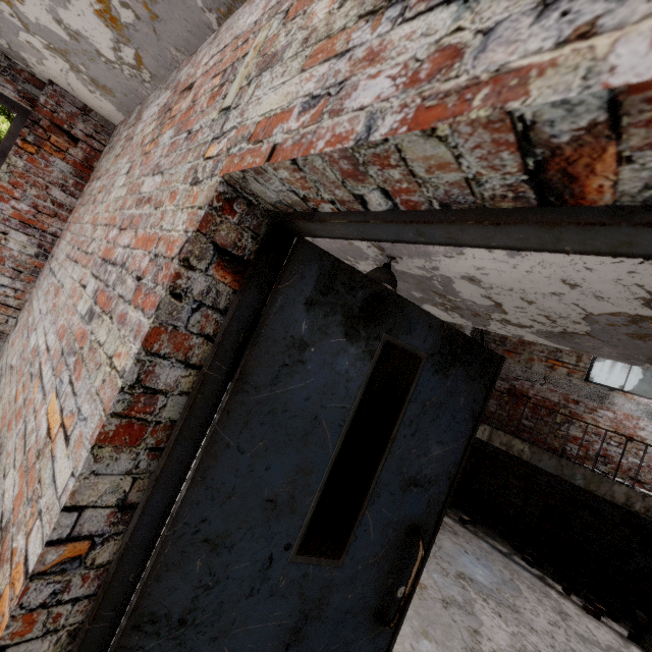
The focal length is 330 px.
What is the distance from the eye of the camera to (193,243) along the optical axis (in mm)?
947

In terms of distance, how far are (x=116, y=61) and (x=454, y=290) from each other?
3.91 metres

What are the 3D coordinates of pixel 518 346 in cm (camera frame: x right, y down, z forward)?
(503, 55, 853)

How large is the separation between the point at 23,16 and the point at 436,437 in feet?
13.0

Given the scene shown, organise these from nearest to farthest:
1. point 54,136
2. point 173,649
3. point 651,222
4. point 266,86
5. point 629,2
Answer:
point 629,2 → point 651,222 → point 266,86 → point 173,649 → point 54,136

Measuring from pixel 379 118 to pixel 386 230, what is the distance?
27cm

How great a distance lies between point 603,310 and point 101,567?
12.7 ft

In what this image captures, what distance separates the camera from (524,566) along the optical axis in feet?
16.9

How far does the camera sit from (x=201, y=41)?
1890 mm

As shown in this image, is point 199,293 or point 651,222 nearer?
point 651,222

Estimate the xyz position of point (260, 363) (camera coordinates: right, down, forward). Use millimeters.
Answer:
(-221, 125, 1097)

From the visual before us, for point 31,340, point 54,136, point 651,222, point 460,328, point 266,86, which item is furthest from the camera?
point 460,328

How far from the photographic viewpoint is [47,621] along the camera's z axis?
0.92m

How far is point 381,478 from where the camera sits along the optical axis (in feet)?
4.47

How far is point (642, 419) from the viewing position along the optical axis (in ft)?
21.8

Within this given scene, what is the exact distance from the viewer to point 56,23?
230 cm

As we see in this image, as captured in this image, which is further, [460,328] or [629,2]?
[460,328]

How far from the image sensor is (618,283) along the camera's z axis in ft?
8.09

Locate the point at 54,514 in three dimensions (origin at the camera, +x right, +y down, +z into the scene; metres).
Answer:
(-0.75, 0.52, 0.90)

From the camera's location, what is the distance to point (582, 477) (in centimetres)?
573

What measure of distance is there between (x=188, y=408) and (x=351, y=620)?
3.87 feet

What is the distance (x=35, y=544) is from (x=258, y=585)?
0.71 meters

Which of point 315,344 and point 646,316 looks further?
point 646,316
